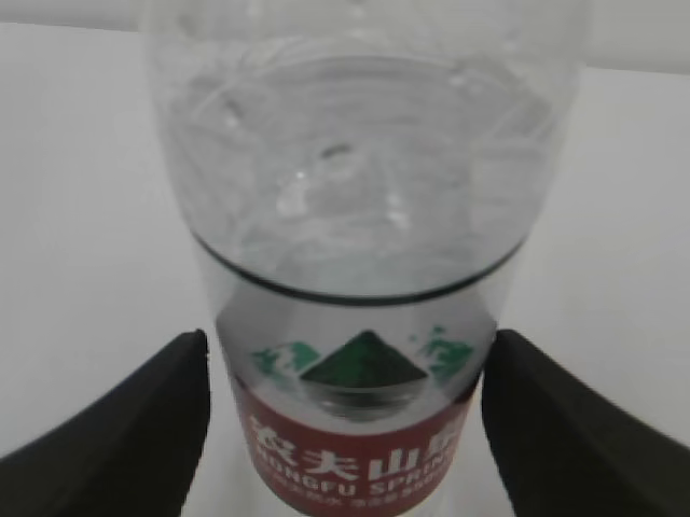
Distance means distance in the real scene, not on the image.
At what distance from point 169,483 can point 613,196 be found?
26.4 centimetres

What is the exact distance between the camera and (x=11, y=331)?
220mm

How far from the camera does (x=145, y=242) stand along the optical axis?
25.7 cm

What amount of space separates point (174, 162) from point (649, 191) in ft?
0.860

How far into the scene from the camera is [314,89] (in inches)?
14.41

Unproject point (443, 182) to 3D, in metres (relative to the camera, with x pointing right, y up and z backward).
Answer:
(0.053, 0.031, -0.292)

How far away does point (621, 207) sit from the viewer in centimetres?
27.5

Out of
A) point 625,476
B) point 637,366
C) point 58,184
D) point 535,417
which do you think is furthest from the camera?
point 58,184

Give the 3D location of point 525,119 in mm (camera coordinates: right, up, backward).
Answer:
(113, 76, -338)

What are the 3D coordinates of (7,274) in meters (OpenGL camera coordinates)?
(-0.155, -0.016, -0.243)

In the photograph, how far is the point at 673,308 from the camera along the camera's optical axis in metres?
0.227

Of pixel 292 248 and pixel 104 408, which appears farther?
pixel 292 248

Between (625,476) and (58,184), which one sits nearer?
(625,476)

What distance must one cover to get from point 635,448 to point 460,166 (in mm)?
241

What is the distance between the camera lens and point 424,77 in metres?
0.378

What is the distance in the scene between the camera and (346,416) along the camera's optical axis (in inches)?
3.78

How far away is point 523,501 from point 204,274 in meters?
0.178

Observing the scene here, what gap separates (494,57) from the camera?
15.81 inches

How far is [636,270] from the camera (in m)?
0.243

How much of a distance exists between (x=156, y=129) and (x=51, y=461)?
0.943ft

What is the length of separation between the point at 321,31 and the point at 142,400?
0.388 meters

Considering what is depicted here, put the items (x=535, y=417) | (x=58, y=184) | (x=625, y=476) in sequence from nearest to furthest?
(x=625, y=476), (x=535, y=417), (x=58, y=184)

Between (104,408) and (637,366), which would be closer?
(104,408)
